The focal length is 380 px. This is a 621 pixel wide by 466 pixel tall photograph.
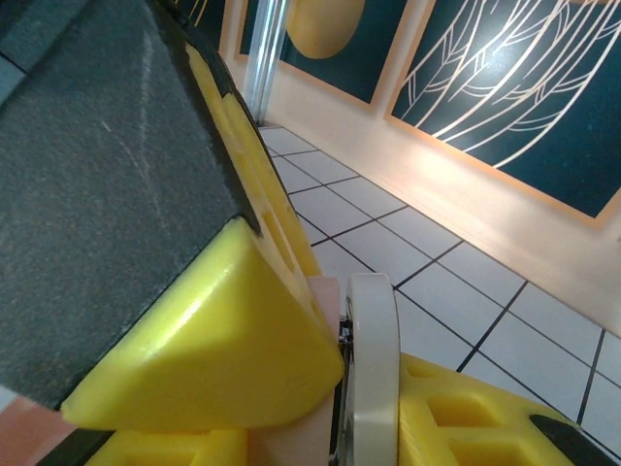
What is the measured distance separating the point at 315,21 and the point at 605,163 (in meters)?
0.479

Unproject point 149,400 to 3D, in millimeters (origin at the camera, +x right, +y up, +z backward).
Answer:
(-22, -23, -53)

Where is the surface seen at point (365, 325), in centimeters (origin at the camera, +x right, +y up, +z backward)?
(1.0, -1.7, -7.2)

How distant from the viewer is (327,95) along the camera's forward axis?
2.174 feet

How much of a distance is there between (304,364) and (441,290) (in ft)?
1.364

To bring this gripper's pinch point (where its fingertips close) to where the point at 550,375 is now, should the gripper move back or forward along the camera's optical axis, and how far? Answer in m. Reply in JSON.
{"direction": "forward", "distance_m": 0.282}

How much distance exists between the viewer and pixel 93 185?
4.7cm

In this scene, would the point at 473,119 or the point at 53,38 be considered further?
the point at 473,119

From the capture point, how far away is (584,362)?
40.6 cm

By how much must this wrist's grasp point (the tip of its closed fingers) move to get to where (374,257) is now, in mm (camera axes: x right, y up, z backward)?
(74, 10, -367)

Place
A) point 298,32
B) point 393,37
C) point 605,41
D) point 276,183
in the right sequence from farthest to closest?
point 298,32, point 393,37, point 605,41, point 276,183

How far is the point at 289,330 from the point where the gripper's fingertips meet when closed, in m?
0.045

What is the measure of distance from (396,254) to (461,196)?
0.156m

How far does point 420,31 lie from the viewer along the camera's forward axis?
536 millimetres

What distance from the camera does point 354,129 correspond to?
644 millimetres

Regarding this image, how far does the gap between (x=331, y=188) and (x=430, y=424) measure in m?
0.530

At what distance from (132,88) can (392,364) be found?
59mm

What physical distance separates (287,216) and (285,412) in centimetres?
4.6

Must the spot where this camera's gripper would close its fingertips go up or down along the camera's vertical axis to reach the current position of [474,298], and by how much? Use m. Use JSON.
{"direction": "down", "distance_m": 0.038}

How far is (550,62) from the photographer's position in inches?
17.63

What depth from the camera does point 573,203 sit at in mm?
466

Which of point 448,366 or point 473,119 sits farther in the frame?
point 473,119

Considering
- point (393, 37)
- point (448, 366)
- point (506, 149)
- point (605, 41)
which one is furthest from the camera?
point (393, 37)

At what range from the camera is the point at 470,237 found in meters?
0.559

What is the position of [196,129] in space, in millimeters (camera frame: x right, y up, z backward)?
(-14, 13, -47)

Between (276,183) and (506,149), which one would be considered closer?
(276,183)

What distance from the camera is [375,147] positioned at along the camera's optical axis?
62.7 cm
